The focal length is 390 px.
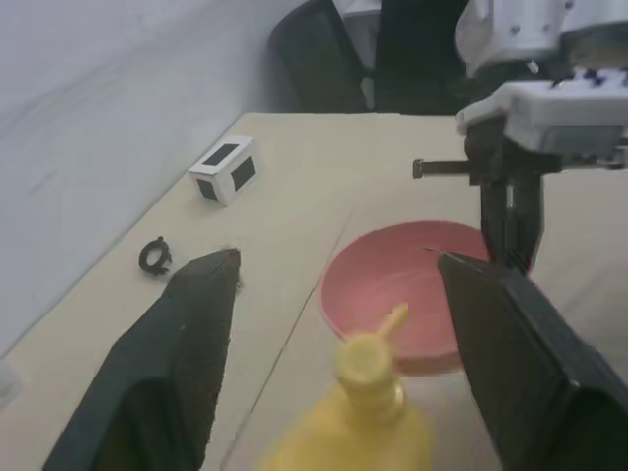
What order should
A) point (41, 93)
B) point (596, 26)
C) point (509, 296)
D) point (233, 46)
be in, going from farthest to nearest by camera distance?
point (233, 46) > point (41, 93) > point (596, 26) > point (509, 296)

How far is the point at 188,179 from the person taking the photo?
76.3 centimetres

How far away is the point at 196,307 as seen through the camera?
0.07 m

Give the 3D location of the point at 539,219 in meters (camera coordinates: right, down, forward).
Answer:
(0.132, -0.010, 0.225)

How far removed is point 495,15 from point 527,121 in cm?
10.2

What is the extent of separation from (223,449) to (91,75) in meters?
0.57

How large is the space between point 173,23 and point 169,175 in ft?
0.92

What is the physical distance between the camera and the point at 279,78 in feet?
3.15

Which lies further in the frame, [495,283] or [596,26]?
[596,26]

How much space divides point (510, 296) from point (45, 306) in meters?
0.69

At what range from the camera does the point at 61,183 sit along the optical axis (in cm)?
58.3

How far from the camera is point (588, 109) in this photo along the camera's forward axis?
0.490ft

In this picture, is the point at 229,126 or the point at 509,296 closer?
the point at 509,296

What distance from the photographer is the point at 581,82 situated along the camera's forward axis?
159 mm

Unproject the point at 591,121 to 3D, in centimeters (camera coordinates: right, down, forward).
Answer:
(11.0, -4.6, 15.1)

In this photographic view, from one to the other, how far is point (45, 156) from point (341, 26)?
0.80 meters

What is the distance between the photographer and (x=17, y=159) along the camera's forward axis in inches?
20.91

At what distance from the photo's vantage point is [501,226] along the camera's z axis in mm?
228

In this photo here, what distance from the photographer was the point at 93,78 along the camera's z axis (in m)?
0.60

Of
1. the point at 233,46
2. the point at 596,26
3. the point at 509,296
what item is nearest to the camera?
the point at 509,296

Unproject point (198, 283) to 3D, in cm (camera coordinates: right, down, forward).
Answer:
(-2.4, 0.9, 7.9)

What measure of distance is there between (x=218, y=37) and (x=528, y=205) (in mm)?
773

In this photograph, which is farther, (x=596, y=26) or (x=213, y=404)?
(x=596, y=26)
